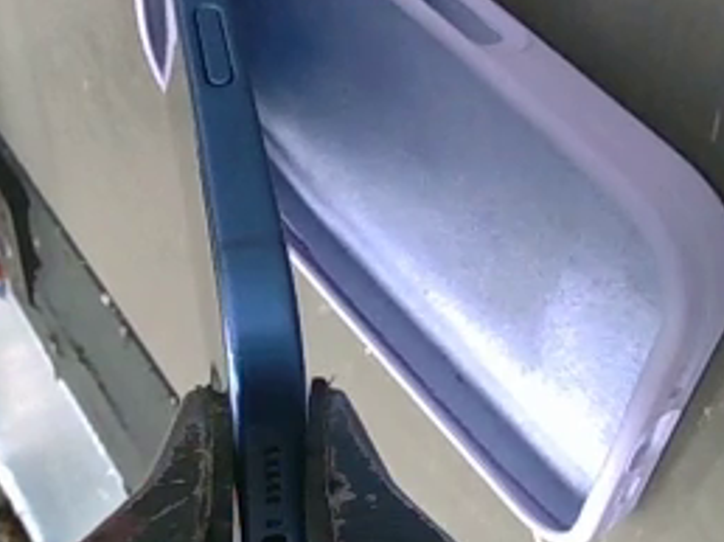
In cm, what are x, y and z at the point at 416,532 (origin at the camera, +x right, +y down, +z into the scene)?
(0.5, 2.2, 9.5)

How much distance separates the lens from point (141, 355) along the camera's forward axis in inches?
15.93

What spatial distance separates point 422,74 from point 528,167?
0.026 meters

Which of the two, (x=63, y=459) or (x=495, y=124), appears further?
(x=63, y=459)

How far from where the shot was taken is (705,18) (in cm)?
12.5

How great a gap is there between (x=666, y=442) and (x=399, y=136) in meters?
0.067

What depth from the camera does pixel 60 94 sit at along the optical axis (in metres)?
0.370

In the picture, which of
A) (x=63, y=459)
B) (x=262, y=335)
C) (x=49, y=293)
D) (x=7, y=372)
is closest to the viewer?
(x=262, y=335)

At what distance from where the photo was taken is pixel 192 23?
14.2 cm

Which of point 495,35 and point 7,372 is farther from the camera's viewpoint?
point 7,372

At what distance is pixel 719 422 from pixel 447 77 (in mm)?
63

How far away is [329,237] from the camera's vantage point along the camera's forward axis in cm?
21.4

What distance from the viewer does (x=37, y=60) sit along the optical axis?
37.8 centimetres

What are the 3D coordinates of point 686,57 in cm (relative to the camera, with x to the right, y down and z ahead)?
(3.8, -2.5, 13.0)

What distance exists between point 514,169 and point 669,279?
1.60 inches

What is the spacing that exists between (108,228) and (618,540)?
246 mm

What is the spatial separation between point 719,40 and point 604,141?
17 mm

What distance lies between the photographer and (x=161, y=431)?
0.414 m

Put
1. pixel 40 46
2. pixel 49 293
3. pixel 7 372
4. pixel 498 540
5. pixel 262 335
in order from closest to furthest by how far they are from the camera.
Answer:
pixel 262 335, pixel 498 540, pixel 40 46, pixel 49 293, pixel 7 372

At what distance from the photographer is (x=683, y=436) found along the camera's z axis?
0.516 ft

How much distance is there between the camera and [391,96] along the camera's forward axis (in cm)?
18.4

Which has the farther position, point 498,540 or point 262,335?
point 498,540

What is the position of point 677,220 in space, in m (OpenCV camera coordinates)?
(0.036, -0.006, 0.126)
